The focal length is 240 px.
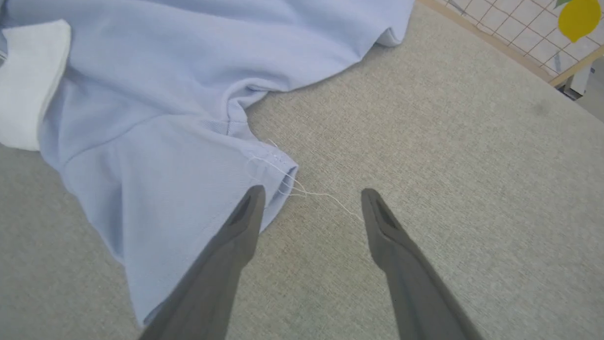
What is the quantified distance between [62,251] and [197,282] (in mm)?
161

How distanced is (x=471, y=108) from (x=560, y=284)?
0.471ft

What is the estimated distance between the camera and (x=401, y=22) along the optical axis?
0.223m

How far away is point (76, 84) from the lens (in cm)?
19.1

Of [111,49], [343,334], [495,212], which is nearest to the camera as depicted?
[343,334]

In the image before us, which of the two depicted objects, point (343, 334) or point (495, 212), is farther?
point (495, 212)

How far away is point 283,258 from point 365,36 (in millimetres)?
195

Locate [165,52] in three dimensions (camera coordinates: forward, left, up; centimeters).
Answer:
(20.1, 11.4, 9.8)

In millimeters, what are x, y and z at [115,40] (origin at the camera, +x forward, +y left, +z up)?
(199, 157, 108)

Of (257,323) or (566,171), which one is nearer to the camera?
(257,323)

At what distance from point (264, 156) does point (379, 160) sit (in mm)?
85

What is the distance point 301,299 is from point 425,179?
0.121 m

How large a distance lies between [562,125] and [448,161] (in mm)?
123

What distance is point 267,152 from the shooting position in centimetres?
17.7

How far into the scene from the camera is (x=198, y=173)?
0.565 feet

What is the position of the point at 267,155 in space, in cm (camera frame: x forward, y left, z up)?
(17.6, 2.5, 1.0)

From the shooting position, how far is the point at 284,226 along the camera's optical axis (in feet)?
0.542

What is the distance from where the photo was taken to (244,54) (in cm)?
19.9

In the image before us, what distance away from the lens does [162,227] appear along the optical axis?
0.524 feet

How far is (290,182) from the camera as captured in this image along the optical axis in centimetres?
17.4

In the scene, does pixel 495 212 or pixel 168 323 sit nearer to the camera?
pixel 168 323

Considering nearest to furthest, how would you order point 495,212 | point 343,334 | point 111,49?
point 343,334
point 495,212
point 111,49

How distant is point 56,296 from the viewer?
14.6 centimetres
